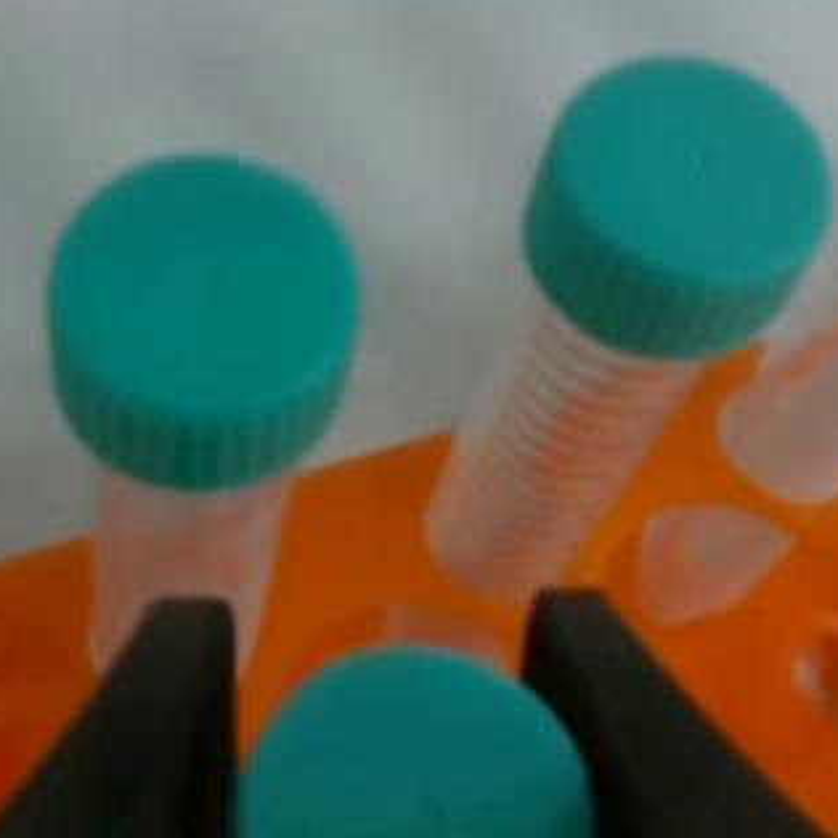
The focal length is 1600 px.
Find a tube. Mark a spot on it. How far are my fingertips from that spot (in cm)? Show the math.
Where the fingertips would meet: at (381, 707), depth ≈ 12.4 cm
Tube: at (412, 799), depth ≈ 9.3 cm
Forward = object depth − fingertip depth = 9.3 − 12.4 = -3.1 cm
Right of the fingertips ≈ 0.1 cm
Down from the fingertips ≈ -0.2 cm
Straight-line distance = √(forward² + right² + down²) = √((-3.1)² + 0.1² + (-0.2)²) = 3.1 cm
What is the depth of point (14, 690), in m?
0.168
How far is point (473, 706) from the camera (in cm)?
9.6
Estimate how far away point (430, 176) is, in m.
0.266
